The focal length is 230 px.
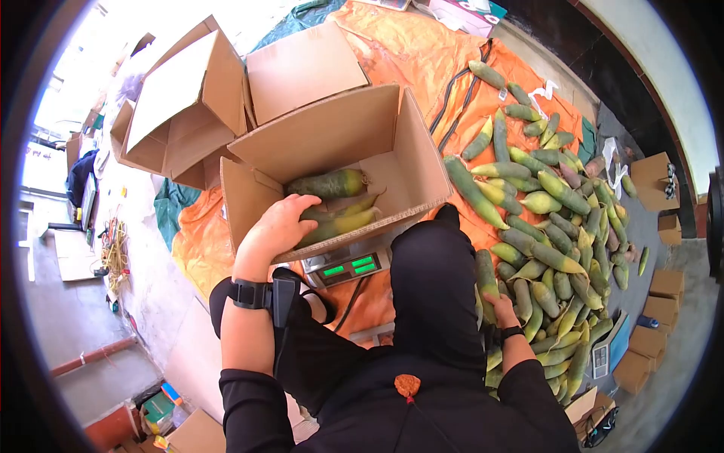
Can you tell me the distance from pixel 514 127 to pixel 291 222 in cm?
87.7

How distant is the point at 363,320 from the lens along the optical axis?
2.389 ft

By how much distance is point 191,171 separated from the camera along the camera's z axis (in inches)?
25.65

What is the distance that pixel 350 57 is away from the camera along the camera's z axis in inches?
22.24

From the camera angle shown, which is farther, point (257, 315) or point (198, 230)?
point (198, 230)

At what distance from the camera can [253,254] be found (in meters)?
0.267

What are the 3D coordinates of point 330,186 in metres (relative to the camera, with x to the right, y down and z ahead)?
(-0.101, -0.095, 0.537)

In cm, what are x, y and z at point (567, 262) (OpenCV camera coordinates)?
(59.8, 11.0, 52.1)

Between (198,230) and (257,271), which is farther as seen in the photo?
(198,230)

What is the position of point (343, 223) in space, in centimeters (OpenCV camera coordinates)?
(-6.4, -0.6, 50.1)

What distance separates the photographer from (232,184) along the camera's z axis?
34.3 cm

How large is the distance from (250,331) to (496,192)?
2.293 feet

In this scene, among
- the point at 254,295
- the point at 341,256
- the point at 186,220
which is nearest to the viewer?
the point at 254,295

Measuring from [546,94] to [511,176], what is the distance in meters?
0.567

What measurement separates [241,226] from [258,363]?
0.228m

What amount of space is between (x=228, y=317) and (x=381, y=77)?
2.922ft

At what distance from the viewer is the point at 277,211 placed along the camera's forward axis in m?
0.302

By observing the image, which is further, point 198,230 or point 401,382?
point 198,230

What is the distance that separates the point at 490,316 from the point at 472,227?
0.301 metres

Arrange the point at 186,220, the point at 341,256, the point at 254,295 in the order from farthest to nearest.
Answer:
the point at 186,220 > the point at 341,256 > the point at 254,295

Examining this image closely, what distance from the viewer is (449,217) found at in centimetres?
70.3

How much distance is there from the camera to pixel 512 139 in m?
0.731

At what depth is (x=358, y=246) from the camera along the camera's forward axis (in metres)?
0.606
